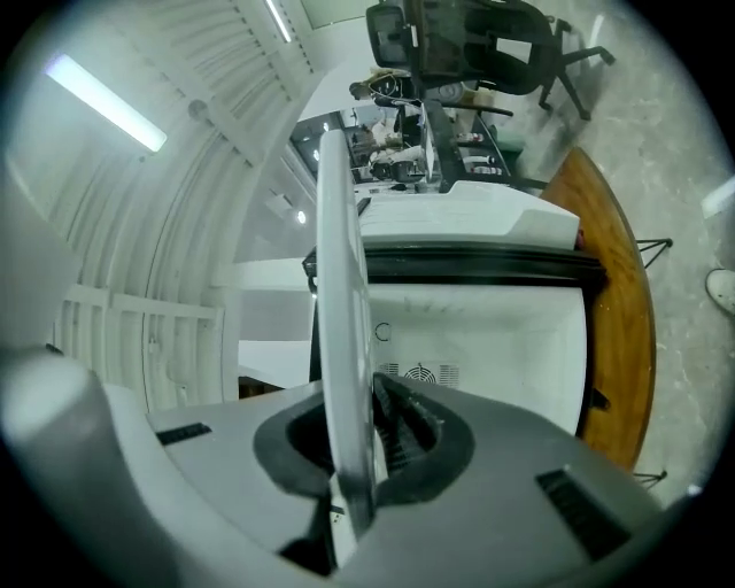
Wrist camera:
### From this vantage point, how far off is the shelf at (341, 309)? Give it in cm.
Around 6.0 centimetres

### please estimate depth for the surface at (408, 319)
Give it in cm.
Around 43.3 centimetres

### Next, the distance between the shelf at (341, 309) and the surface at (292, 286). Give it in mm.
Around 1318 millimetres

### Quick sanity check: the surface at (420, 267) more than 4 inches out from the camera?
Yes

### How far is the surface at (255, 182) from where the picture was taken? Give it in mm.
Around 1620 millimetres

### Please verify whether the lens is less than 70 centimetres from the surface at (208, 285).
No

